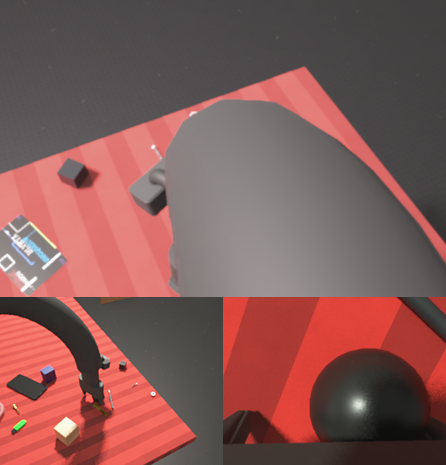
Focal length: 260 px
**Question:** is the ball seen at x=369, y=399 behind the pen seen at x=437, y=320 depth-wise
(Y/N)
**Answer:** N

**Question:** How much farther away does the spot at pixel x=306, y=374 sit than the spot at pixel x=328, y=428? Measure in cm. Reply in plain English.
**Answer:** Close to 3.2 cm.

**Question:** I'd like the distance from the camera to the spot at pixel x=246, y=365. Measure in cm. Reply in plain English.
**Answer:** I'd say 11.2 cm.

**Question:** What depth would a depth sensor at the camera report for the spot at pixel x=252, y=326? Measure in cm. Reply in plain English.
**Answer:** The camera is 10.7 cm from the spot at pixel x=252, y=326.

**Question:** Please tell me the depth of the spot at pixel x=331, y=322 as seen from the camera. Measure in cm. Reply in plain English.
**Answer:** 10.9 cm, roughly.

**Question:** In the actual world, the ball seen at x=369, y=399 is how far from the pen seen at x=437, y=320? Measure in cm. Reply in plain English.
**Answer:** Around 5.0 cm.

